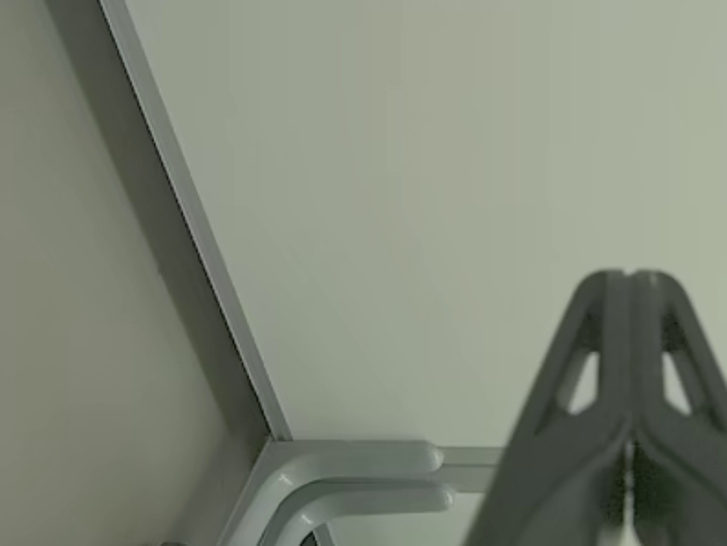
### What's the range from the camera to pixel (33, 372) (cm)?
77.3 centimeters.

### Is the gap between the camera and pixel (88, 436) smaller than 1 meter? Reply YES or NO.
YES.

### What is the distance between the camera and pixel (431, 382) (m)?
0.893 meters.

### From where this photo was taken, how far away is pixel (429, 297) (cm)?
82.8 centimeters.

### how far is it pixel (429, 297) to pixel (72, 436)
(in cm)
31.1 centimeters.

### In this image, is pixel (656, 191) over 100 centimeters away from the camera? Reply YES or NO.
NO.

